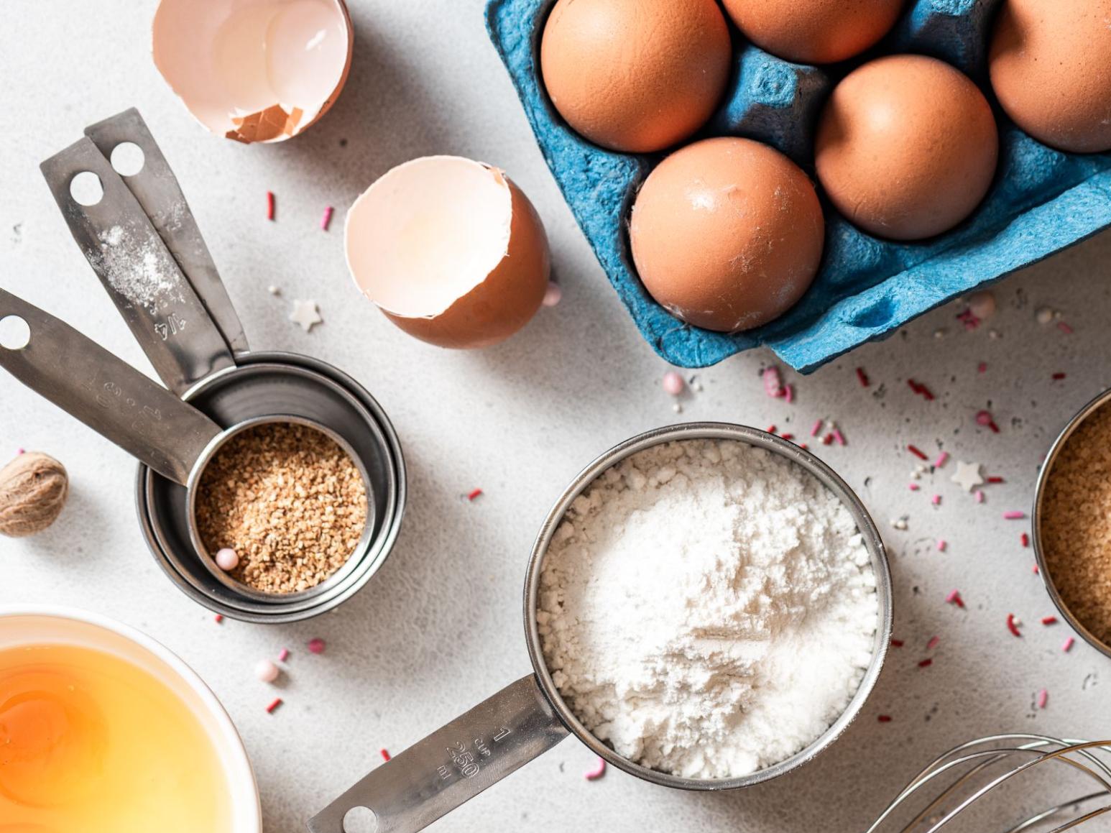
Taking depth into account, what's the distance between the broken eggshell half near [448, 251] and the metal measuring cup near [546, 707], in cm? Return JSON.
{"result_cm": 10.9}
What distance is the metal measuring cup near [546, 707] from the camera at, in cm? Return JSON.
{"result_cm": 33.3}
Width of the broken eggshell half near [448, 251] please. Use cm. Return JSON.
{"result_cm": 4.3}
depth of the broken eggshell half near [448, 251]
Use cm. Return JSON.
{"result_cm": 35.2}
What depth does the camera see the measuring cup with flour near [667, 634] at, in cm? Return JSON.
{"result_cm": 32.9}
